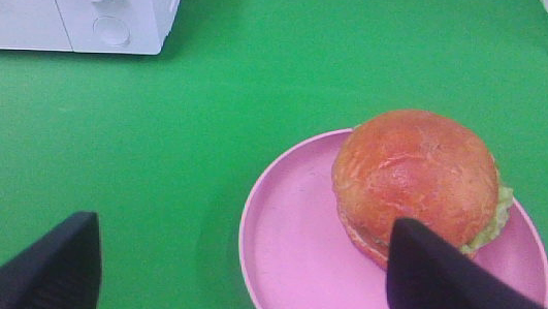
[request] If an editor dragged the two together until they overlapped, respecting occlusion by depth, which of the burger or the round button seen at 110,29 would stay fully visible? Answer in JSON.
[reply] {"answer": "the burger"}
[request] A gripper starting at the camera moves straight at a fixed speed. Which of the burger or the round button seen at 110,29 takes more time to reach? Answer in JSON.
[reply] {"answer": "the round button"}
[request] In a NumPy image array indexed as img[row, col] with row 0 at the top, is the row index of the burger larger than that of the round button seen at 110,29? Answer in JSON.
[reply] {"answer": "yes"}
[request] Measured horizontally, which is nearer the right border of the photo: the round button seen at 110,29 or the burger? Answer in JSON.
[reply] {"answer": "the burger"}
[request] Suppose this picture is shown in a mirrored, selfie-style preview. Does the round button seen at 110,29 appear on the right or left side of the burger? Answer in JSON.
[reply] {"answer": "right"}
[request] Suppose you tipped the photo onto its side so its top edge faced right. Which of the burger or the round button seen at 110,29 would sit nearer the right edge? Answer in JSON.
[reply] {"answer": "the round button"}
